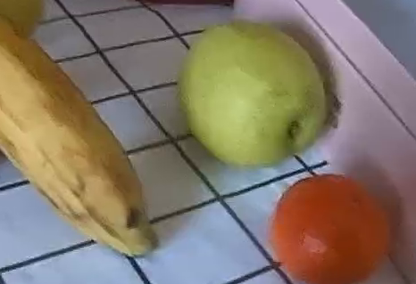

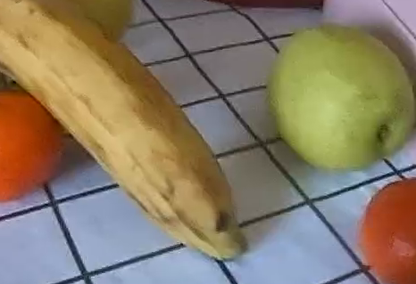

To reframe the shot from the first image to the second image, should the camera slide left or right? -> Left.
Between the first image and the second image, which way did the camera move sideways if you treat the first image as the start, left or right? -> Left.
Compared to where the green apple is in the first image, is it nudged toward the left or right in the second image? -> Right.
